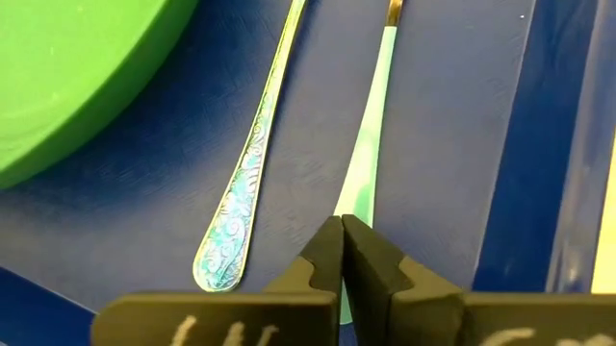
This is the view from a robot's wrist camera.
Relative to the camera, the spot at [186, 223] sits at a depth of 0.122 m.
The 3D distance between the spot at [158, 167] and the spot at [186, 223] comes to 0.028 m.
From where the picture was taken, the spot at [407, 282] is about 0.062 m away.
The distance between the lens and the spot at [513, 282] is 0.092 m.
